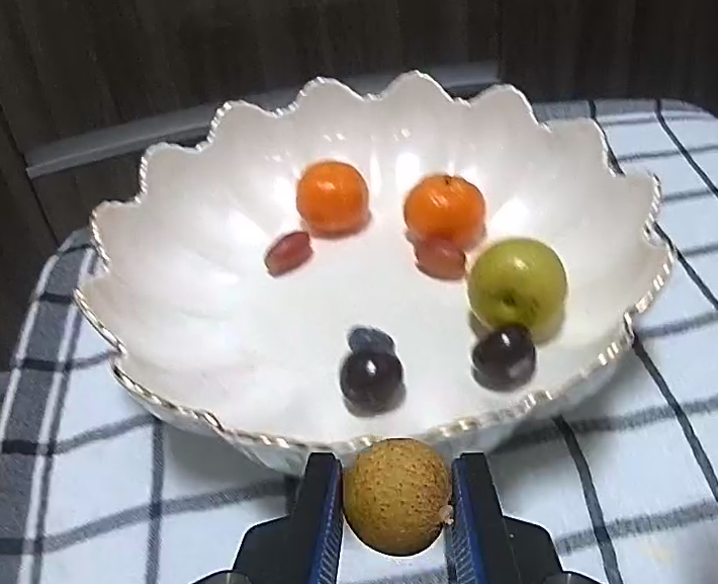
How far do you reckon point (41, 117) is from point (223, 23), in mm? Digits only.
242
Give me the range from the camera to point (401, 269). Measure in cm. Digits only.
34.6
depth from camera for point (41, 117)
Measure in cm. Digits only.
64.3
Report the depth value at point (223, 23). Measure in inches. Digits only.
24.3
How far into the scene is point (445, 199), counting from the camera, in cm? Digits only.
33.8
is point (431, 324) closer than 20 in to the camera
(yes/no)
yes
